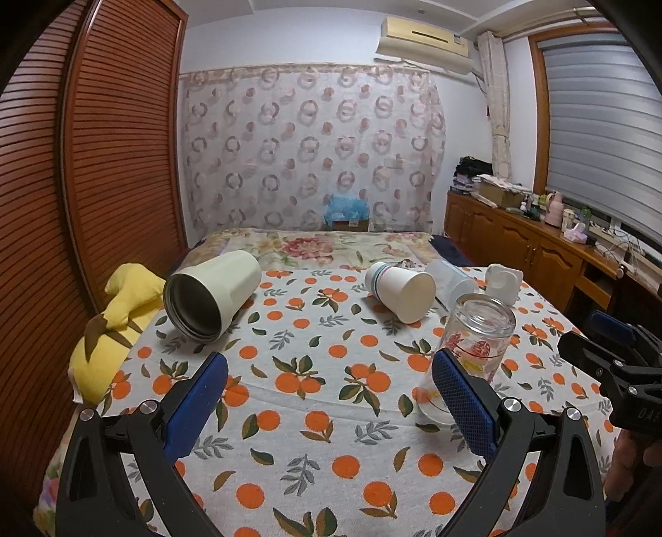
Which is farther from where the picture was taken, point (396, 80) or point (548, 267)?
point (396, 80)

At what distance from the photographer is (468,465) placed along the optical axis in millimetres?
143

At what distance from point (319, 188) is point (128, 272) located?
1807mm

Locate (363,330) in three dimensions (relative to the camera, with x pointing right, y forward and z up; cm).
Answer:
(4.0, 31.0, -6.1)

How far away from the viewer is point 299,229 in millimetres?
2199

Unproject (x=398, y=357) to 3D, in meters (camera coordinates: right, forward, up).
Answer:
(0.075, 0.266, -0.085)

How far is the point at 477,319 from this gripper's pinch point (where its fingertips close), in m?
0.109

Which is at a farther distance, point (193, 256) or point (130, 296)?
point (193, 256)

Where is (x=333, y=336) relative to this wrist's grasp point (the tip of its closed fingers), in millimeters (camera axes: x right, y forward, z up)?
(3, 170, -32)

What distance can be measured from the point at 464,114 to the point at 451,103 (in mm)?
167

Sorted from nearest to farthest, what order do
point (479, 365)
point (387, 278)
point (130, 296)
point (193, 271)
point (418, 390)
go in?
point (479, 365), point (418, 390), point (193, 271), point (387, 278), point (130, 296)

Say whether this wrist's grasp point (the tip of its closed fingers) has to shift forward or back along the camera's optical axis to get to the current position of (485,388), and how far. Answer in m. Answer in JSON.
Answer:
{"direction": "back", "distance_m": 0.056}

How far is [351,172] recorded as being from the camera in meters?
2.024

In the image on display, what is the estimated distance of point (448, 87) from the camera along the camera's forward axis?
1640 mm

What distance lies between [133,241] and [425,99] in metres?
2.338

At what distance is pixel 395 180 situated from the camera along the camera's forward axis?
204.6 cm

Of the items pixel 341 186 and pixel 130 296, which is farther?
pixel 341 186

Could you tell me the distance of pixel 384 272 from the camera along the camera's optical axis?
0.338 m

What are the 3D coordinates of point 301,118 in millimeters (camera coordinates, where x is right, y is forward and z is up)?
(-234, 1763, 1328)

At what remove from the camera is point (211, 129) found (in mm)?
1693

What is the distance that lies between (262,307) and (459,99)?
100.01 inches

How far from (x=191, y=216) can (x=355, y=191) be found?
1.495 m

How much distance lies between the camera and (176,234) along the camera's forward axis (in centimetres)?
111.7

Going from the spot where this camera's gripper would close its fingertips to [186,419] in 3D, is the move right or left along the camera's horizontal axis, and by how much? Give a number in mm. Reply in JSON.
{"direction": "left", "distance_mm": 49}

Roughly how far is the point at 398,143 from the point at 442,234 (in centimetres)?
97.9

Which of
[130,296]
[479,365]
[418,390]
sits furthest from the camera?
[130,296]

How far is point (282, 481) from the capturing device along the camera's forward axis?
143mm
